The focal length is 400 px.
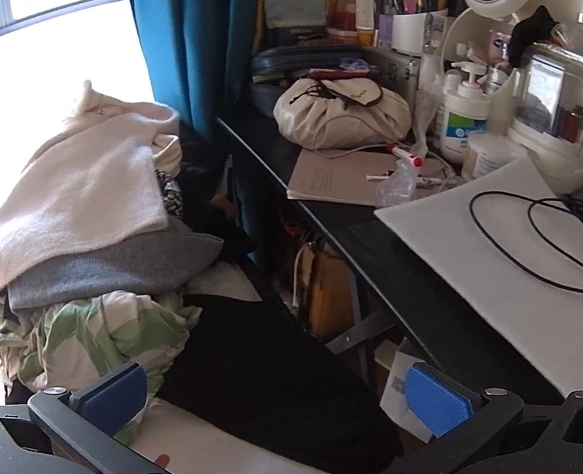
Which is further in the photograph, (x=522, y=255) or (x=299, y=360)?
(x=299, y=360)

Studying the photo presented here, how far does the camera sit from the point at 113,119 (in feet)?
2.328

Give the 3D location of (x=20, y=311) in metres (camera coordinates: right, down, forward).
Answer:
(-0.439, 0.112, 0.542)

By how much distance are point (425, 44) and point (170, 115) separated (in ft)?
1.835

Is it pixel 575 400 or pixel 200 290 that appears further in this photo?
pixel 200 290

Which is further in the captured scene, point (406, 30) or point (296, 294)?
point (296, 294)

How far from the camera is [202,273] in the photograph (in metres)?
0.705

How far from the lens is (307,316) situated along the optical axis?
116.9 cm

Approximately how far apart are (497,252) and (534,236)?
8.1 cm

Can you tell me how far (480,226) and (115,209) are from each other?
20.87 inches

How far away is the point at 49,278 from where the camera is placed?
1.745 ft

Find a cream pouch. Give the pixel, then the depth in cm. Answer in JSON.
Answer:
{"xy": [339, 108], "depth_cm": 67.7}

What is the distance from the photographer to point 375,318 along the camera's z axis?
0.611 metres

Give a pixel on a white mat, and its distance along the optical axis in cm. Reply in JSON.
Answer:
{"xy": [541, 266], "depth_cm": 40.3}

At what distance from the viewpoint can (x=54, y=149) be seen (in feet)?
2.101

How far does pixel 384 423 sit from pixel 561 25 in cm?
73.6

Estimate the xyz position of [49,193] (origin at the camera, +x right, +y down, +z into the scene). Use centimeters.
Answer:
(-41.6, -8.4, 60.9)

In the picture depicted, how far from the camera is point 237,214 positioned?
3.465ft

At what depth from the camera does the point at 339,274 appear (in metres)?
1.039
